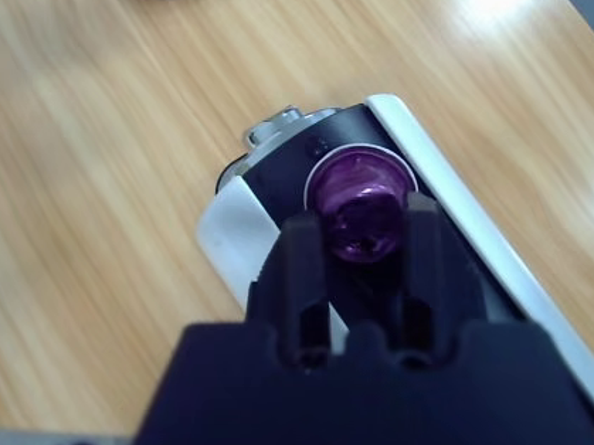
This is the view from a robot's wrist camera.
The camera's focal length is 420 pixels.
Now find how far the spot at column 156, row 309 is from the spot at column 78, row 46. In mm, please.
228 millimetres
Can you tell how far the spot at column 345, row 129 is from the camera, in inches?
5.6 inches
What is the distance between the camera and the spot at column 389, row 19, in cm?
38.6 centimetres
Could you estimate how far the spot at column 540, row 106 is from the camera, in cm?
37.1 centimetres
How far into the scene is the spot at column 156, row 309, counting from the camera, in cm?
34.0 centimetres
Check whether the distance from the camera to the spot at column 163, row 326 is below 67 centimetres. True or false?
true
